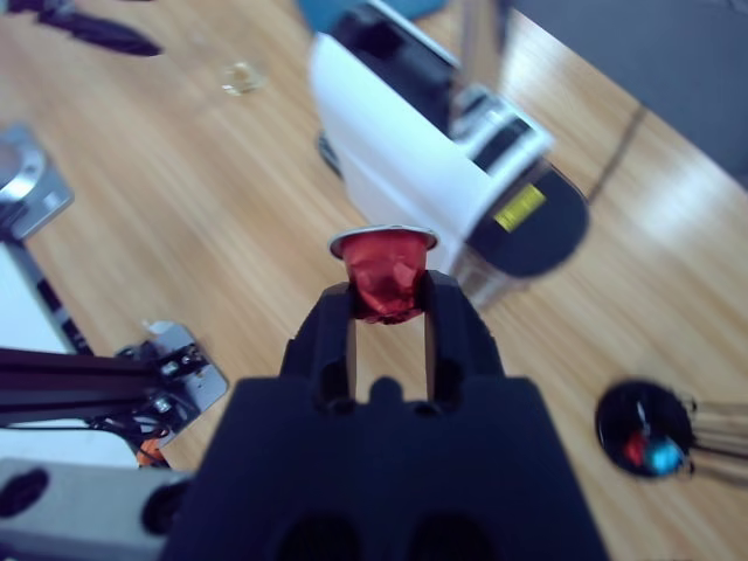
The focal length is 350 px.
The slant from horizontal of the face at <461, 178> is 57 deg.
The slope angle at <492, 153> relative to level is 9 deg.
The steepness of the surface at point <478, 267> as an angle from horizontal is 86 deg.
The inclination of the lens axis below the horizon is 74 deg.
